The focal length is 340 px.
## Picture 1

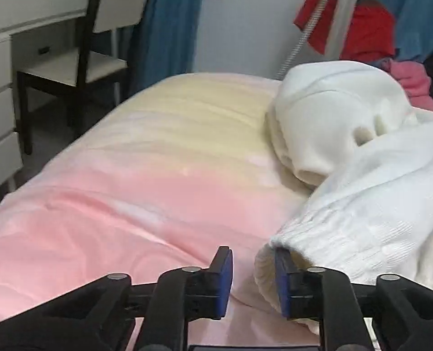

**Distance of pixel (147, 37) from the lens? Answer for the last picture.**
1.74 m

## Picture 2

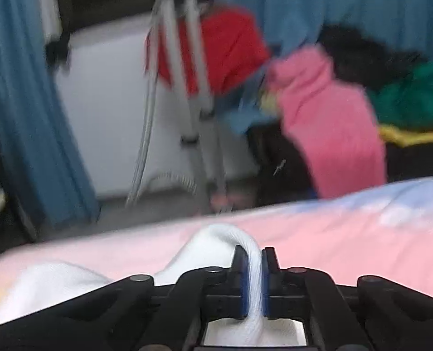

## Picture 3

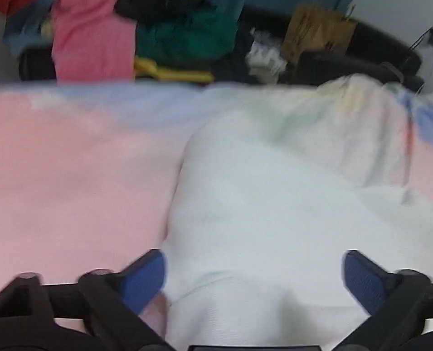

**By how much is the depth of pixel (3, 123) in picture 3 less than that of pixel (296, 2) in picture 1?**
1.17 m

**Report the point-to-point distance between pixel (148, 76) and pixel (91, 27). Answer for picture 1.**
0.78 m

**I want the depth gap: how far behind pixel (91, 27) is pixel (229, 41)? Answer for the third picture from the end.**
0.69 m

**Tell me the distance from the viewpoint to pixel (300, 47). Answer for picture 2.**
1.24 m

